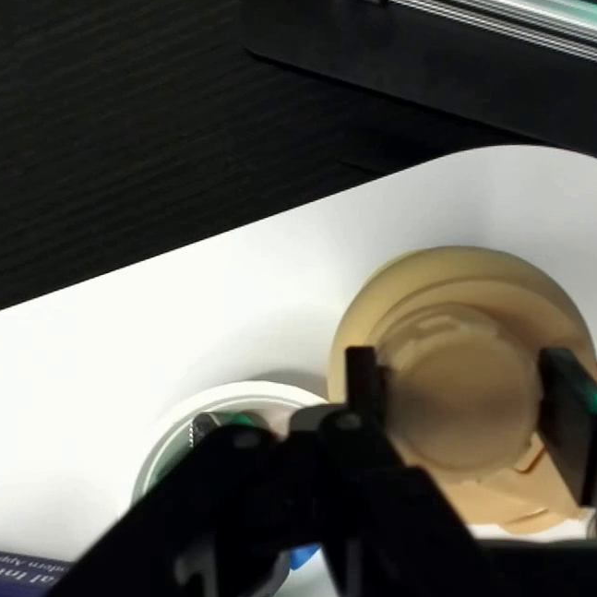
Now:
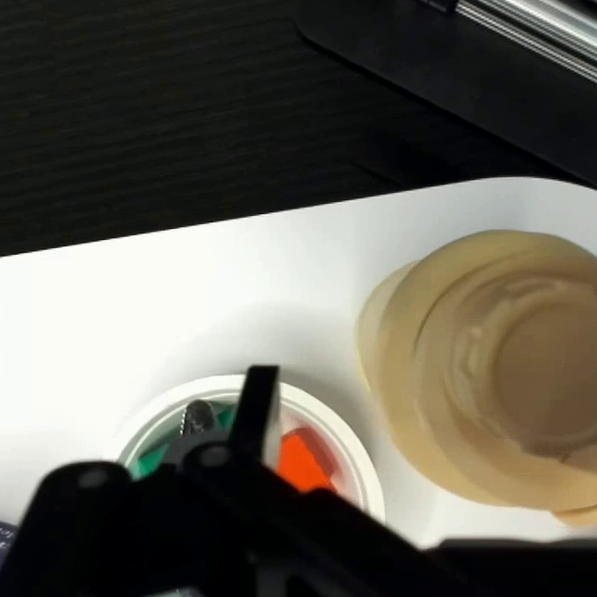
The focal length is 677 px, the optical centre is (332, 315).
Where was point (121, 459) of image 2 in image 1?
[140, 479]
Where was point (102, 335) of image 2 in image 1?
[108, 366]
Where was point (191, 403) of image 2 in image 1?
[196, 417]
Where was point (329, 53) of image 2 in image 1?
[277, 62]
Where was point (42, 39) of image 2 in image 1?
[24, 96]
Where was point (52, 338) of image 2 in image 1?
[61, 377]
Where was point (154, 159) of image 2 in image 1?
[149, 192]
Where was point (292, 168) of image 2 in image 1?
[282, 178]
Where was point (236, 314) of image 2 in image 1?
[230, 325]
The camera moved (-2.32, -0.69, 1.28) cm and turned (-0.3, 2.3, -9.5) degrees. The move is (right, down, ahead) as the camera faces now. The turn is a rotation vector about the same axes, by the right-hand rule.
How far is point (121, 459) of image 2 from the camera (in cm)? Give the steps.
Same point in image 1: (140, 479)
Lens distortion: small
Corrected for the turn = (140, 479) rotated by (0.3, -2.3, 9.5) degrees = (86, 441)
Disparity in x = 86 - 121 = -35 px
Pixels from centre = 86 - 332 = -246 px
Depth = (focal length · move right - pixels from centre · move ahead) / disparity = (677 · (-2.32) - (-246) · 1.28) / (-35) = (-1570.64 - (-314.88)) / (-35) = -1255.76 / (-35) = 35.9 cm
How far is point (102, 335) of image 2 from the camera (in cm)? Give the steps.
Same point in image 1: (108, 366)
Lens distortion: small
Corrected for the turn = (108, 366) rotated by (0.3, -2.3, 9.5) degrees = (72, 323)
Disparity in x = 72 - 102 = -30 px
Pixels from centre = 72 - 332 = -260 px
Depth = (focal length · move right - pixels from centre · move ahead) / disparity = (677 · (-2.32) - (-260) · 1.28) / (-30) = (-1570.64 - (-332.8)) / (-30) = -1237.84 / (-30) = 41.3 cm
